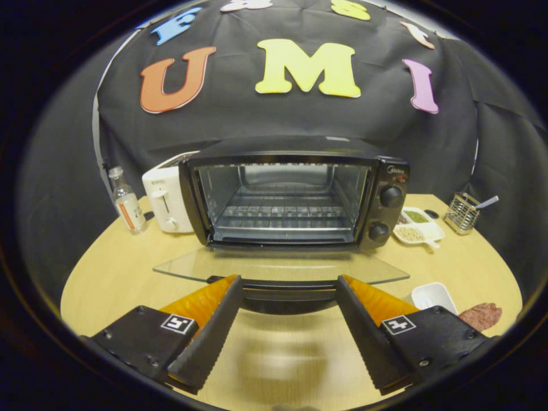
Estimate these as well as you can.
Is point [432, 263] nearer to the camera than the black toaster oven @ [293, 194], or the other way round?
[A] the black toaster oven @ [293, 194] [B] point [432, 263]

B

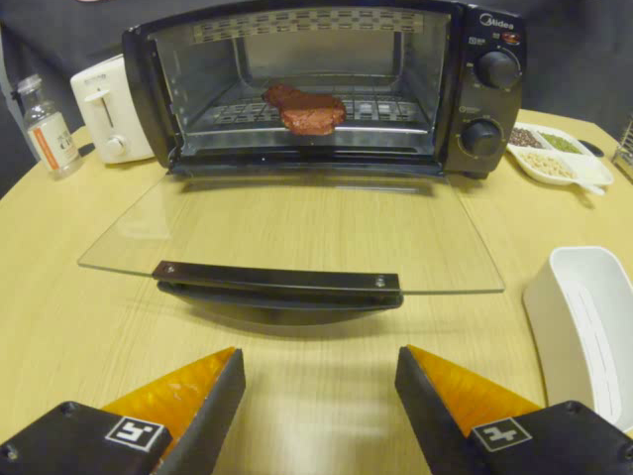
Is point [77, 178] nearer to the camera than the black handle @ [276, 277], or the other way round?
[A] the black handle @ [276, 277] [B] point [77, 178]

A

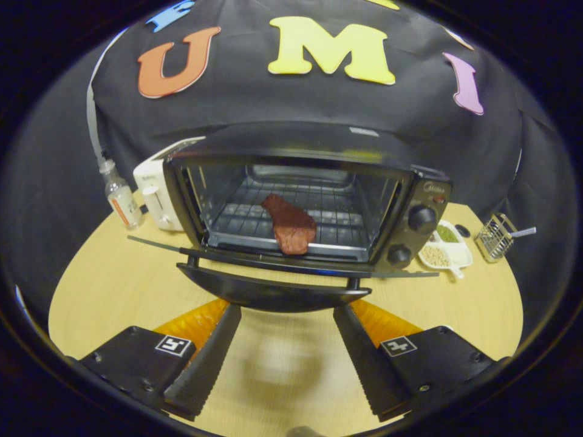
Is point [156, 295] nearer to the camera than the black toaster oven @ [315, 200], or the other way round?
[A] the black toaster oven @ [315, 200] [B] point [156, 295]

B

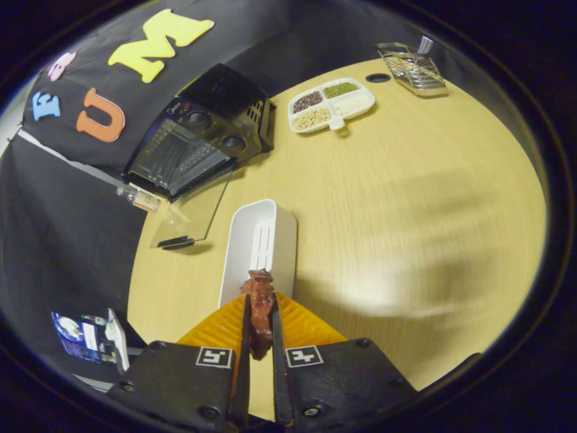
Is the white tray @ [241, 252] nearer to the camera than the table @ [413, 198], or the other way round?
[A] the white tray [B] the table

B

